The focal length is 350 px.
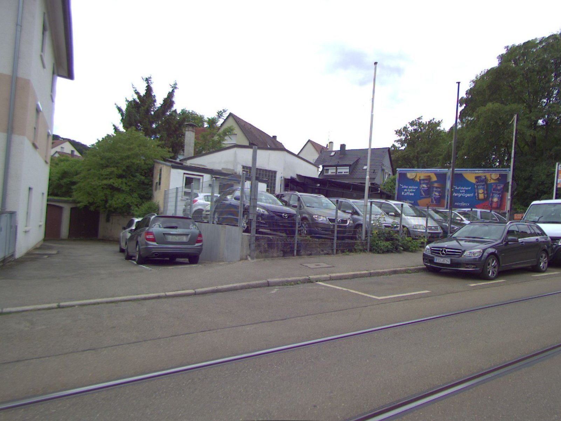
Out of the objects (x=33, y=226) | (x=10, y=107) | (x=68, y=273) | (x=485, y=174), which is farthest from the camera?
(x=485, y=174)

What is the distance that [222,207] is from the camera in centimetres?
1062

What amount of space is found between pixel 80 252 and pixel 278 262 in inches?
352

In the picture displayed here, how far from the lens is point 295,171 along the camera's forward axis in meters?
27.4

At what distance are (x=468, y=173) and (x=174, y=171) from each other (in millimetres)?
20810

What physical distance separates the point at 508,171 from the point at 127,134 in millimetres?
27027

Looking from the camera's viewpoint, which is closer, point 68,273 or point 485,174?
point 68,273

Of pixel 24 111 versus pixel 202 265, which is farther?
pixel 24 111

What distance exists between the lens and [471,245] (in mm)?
8706

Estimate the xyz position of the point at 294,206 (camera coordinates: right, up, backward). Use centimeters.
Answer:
(42, 11, -1040)

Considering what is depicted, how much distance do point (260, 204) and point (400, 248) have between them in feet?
19.0

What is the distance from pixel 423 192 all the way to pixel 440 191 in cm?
126

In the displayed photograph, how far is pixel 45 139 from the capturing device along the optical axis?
16876 mm

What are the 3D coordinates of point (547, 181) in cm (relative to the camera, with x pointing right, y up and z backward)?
(1795, 188, -2311)

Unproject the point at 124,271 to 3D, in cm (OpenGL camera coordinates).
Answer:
(-354, -133, -787)

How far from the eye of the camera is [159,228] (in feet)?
30.6

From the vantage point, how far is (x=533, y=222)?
1189 cm

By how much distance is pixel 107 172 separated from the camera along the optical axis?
22960 mm

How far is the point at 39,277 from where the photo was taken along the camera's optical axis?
706cm

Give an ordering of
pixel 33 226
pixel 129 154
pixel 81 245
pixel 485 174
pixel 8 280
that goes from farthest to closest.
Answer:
pixel 485 174, pixel 129 154, pixel 81 245, pixel 33 226, pixel 8 280

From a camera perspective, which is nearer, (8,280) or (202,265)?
(8,280)

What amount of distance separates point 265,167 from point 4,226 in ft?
56.2

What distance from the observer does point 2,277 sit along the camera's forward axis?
7.00 meters
